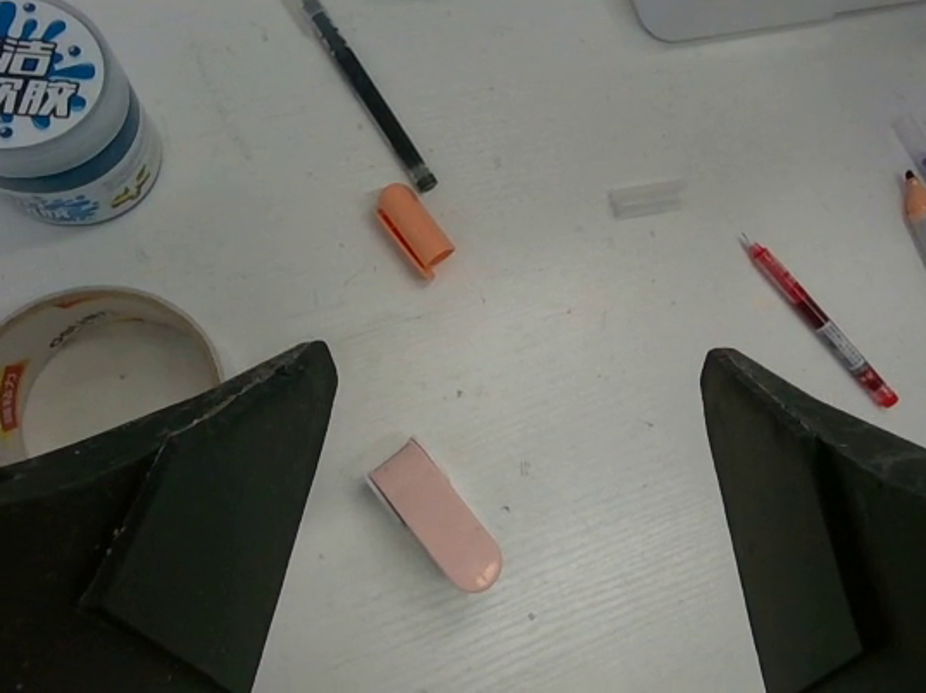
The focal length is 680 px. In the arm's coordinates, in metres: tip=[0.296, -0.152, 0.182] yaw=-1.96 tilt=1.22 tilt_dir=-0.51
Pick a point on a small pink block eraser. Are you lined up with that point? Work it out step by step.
Small pink block eraser: at (411, 485)
Spot straight below the gripper: (418, 435)
Offset right in the image ≈ -0.006 m
Offset up in the image ≈ -0.023 m
Image right, in the arm's axes = (cos(yaw), sin(yaw)) = (cos(-1.96), sin(-1.96)) = (-0.379, -0.925)
Image up, in the arm's axes = (-sin(yaw), cos(yaw)) = (0.925, -0.379)
Move = offset right * image right + offset up * image up = -0.006 * (-0.379, -0.925) + (-0.023) * (0.925, -0.379) = (-0.019, 0.014) m
Goal = tip + move = (0.296, -0.152) + (-0.019, 0.014) = (0.277, -0.138) m
Distance to move = sqrt((-0.019)^2 + 0.014^2) = 0.024 m
Lined up (within 0.02 m)? 0.024 >= 0.02, so no
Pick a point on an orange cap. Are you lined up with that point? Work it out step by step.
Orange cap: at (426, 245)
Spot straight below the gripper: (418, 435)
Offset right in the image ≈ -0.004 m
Offset up in the image ≈ 0.081 m
Image right, in the arm's axes = (cos(yaw), sin(yaw)) = (cos(-1.96), sin(-1.96)) = (-0.379, -0.925)
Image up, in the arm's axes = (-sin(yaw), cos(yaw)) = (0.925, -0.379)
Move = offset right * image right + offset up * image up = -0.004 * (-0.379, -0.925) + 0.081 * (0.925, -0.379) = (0.076, -0.027) m
Goal = tip + move = (0.296, -0.152) + (0.076, -0.027) = (0.372, -0.179) m
Distance to move = sqrt(0.076^2 + (-0.027)^2) = 0.081 m
Lined up (within 0.02 m)? 0.081 >= 0.02, so no
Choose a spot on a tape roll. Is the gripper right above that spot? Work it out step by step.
Tape roll: at (37, 331)
Spot straight below the gripper: (418, 435)
Offset right in the image ≈ -0.145 m
Offset up in the image ≈ 0.029 m
Image right, in the arm's axes = (cos(yaw), sin(yaw)) = (cos(-1.96), sin(-1.96)) = (-0.379, -0.925)
Image up, in the arm's axes = (-sin(yaw), cos(yaw)) = (0.925, -0.379)
Move = offset right * image right + offset up * image up = -0.145 * (-0.379, -0.925) + 0.029 * (0.925, -0.379) = (0.082, 0.123) m
Goal = tip + move = (0.296, -0.152) + (0.082, 0.123) = (0.378, -0.029) m
Distance to move = sqrt(0.082^2 + 0.123^2) = 0.148 m
Lined up (within 0.02 m)? 0.148 >= 0.02, so no
